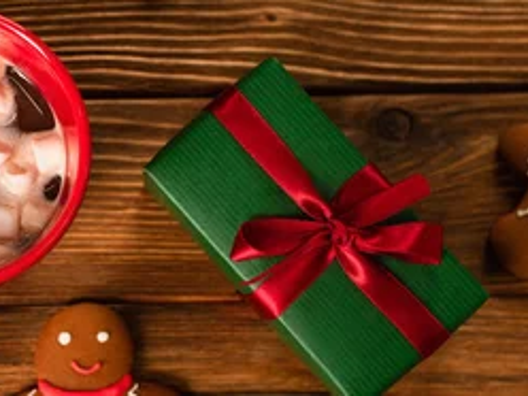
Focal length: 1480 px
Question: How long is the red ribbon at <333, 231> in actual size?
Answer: 125 millimetres

